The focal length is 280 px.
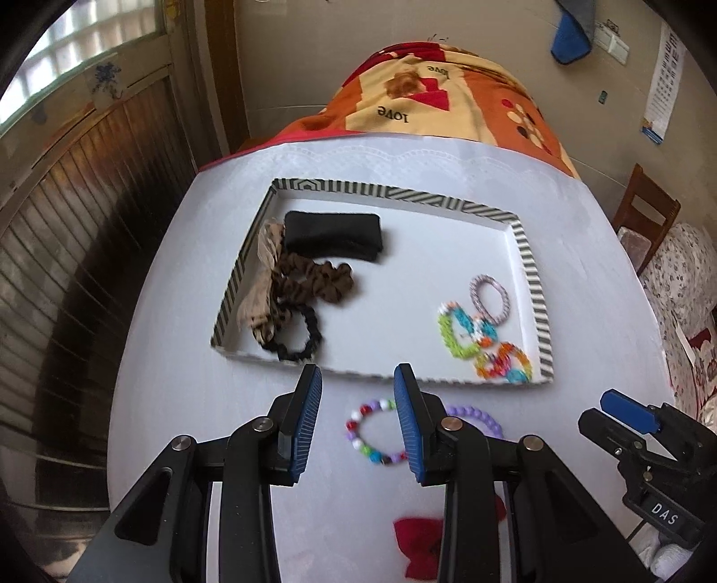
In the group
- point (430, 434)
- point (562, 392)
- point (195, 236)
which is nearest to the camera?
point (430, 434)

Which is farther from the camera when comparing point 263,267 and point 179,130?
point 179,130

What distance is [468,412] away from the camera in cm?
23.1

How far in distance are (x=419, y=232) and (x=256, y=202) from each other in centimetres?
22.6

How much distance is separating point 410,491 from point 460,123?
20.55 inches

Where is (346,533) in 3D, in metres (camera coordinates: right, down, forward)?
(-0.010, 0.199, 0.174)

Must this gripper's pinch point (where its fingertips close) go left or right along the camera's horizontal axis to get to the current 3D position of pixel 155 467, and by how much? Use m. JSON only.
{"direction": "left", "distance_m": 0.057}

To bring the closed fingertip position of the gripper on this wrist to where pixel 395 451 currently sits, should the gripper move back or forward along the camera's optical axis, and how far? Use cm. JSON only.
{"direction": "forward", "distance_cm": 8.5}

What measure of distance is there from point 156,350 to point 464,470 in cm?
31.1

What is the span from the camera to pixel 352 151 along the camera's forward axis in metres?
0.37

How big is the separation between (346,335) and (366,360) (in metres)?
0.03

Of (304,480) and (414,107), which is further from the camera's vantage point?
(414,107)

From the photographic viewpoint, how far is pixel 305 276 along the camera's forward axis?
11.04 inches

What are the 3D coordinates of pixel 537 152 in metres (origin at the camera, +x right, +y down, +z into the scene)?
(0.347, -0.286, 0.392)

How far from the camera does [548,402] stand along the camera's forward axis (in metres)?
0.24

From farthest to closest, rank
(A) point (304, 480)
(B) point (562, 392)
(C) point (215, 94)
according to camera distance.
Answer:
(C) point (215, 94) > (B) point (562, 392) > (A) point (304, 480)

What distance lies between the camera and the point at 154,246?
41.2cm

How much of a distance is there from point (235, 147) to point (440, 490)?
0.84 metres

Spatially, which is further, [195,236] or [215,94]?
[215,94]

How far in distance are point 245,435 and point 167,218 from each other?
55.2 cm

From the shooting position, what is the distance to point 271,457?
68mm

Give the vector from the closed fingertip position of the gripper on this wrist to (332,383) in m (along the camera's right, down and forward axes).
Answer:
(-0.024, 0.041, 0.114)

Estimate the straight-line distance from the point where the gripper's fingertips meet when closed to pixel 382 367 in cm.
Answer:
13.0

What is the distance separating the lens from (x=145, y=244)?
1.266ft

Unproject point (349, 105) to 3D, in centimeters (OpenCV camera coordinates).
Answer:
(-1.6, -36.4, 41.9)

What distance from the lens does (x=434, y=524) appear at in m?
0.17

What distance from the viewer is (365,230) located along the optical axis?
0.30 metres
